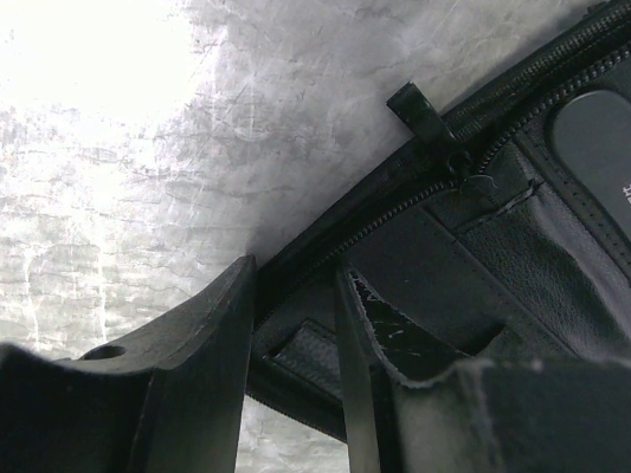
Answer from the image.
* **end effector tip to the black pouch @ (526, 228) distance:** 0.074 m
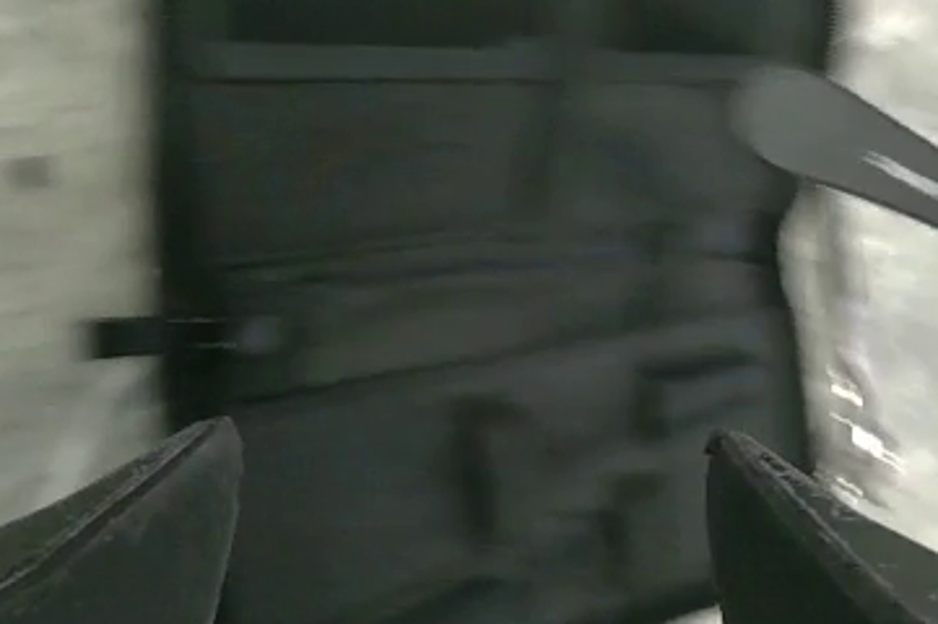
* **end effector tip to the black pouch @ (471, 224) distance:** 0.119 m
